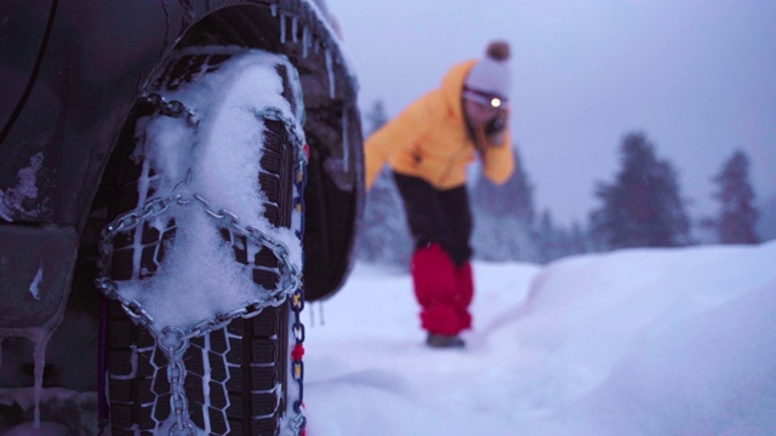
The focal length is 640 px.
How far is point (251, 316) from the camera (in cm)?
112.6
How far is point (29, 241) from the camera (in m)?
1.035
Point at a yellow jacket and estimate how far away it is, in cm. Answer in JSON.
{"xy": [435, 141], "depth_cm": 299.0}
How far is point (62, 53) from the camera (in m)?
1.048
